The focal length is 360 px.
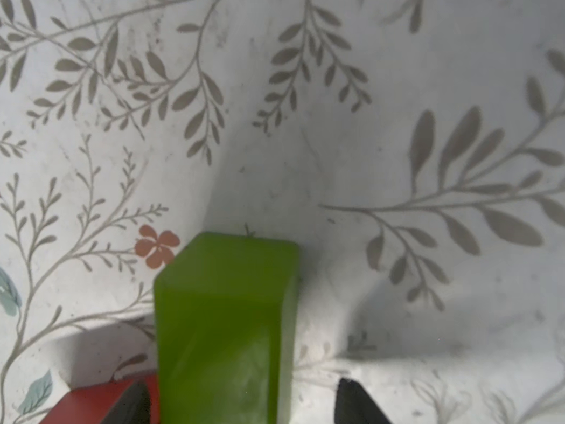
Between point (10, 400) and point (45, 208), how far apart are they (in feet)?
0.282

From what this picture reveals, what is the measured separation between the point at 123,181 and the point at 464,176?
0.301 feet

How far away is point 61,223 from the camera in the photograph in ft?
0.369

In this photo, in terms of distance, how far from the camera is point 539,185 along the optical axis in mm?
88

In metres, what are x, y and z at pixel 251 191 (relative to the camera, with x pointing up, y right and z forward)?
(0.005, -0.009, 0.099)

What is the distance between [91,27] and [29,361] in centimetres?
11.8

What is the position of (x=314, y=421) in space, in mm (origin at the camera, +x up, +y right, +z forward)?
(-61, 9, 118)

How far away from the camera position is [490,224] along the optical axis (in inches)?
3.63

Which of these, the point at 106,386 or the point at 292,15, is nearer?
the point at 292,15

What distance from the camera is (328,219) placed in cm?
9.8

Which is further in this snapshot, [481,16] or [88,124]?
[88,124]

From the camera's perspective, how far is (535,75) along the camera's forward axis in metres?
0.082

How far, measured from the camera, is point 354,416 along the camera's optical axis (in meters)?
0.088

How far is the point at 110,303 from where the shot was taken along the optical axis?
11.8 cm

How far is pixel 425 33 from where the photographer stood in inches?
3.24

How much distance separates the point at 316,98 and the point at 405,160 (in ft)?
0.085

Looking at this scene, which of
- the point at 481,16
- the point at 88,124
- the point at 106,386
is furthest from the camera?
the point at 106,386

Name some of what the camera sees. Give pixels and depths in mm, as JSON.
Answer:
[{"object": "small green block", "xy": [223, 371], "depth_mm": 80}]
